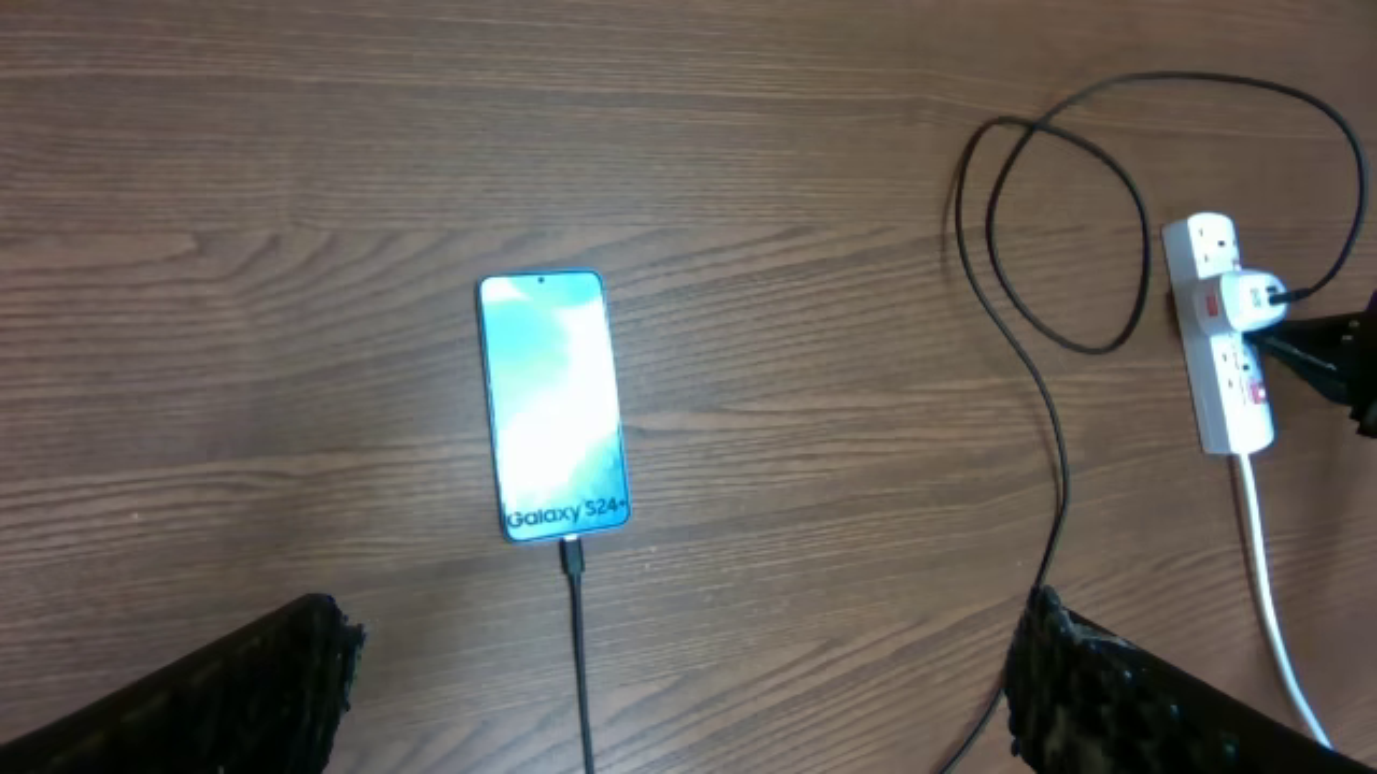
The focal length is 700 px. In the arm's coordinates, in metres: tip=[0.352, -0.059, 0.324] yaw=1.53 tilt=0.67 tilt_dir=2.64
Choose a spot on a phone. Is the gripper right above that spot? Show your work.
Phone: at (543, 310)
Going straight down, the gripper lands at: (496, 514)
Error right in the picture ≈ 0.021 m
Error up in the picture ≈ 0.120 m
Picture right, in the arm's axes = (cos(yaw), sin(yaw)) = (cos(1.53), sin(1.53)) = (0.041, 0.999)
Picture up, in the arm's axes = (-sin(yaw), cos(yaw)) = (-0.999, 0.041)
Move = error right × picture right + error up × picture up = 0.021 × (0.041, 0.999) + 0.120 × (-0.999, 0.041) = (-0.119, 0.026) m
Target = tip + move = (0.352, -0.059) + (-0.119, 0.026) = (0.233, -0.033) m
Distance to move = √((-0.119)² + 0.026²) = 0.122 m
Lined up (within 0.02 m)? 0.122 ≥ 0.02, so no
